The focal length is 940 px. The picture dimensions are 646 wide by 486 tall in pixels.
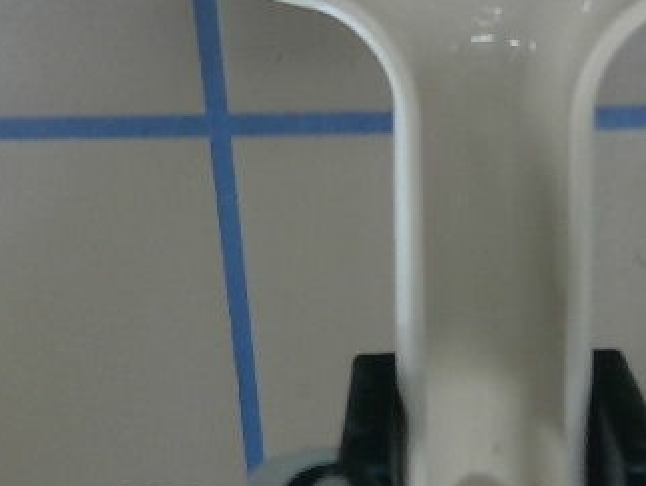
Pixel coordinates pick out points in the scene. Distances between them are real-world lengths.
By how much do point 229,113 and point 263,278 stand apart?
76mm

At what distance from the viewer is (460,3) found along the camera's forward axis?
14.3 centimetres

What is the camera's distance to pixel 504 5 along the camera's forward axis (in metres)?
0.142

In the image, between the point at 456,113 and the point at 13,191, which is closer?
the point at 456,113

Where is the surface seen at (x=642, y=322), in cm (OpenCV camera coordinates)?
(14.1, 3.5, 40.5)

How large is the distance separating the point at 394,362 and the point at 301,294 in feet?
0.886

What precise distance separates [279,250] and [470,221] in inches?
10.70

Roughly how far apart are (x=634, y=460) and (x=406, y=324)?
41mm

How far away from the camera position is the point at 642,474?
0.379 ft

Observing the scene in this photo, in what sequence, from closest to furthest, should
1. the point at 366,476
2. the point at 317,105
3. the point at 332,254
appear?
the point at 366,476, the point at 317,105, the point at 332,254

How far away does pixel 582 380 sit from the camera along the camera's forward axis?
13.8 cm

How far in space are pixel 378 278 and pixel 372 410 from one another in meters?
0.278

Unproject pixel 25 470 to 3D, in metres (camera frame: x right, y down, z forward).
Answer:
(-0.143, 0.109, 0.480)

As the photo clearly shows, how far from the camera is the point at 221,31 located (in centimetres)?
37.6

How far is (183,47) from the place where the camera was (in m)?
0.381

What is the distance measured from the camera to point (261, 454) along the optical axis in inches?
18.12

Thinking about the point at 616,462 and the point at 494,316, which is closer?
the point at 616,462

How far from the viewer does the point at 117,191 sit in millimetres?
412

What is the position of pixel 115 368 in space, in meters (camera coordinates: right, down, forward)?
(-0.095, 0.057, 0.450)

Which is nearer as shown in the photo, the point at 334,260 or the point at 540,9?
the point at 540,9

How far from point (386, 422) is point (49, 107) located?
30.5cm

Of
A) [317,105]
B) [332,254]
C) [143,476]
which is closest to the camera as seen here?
[317,105]

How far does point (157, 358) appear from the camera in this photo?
0.444 m
